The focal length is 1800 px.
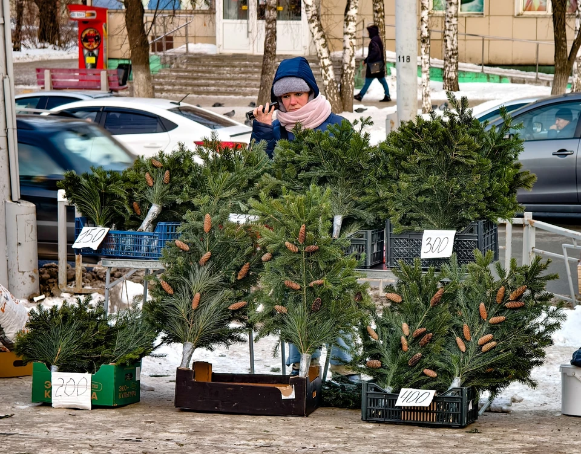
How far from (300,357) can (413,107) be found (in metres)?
9.07

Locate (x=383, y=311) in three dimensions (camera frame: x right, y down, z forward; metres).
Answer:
(0.51, 0.46, 9.83)

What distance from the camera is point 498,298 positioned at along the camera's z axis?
9445 millimetres

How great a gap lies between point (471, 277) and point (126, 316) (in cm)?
207

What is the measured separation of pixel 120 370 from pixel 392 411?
1635 millimetres

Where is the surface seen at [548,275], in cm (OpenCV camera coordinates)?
(137, 26, 958)

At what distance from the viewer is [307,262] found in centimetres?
971

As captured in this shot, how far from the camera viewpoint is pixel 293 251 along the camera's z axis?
962 cm

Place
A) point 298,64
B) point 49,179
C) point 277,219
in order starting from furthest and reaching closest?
point 49,179 → point 298,64 → point 277,219

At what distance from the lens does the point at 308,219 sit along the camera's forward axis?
9.60 meters

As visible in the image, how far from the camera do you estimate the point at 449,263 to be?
1022 centimetres

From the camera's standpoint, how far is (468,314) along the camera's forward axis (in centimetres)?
951

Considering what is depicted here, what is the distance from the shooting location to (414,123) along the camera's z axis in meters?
10.9

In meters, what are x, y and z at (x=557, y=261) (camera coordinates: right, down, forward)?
(2.86, 0.37, 19.33)

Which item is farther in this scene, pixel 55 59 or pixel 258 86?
pixel 55 59

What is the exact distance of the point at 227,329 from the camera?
10.1 m

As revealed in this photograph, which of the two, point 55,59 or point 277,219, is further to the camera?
point 55,59

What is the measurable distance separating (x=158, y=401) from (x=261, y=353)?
3274mm

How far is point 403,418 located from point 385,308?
2.75 feet

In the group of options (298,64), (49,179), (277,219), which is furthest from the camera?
(49,179)

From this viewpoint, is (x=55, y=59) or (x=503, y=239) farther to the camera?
(x=55, y=59)

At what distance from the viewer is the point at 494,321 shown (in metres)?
9.32

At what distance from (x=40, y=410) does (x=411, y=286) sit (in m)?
2.12
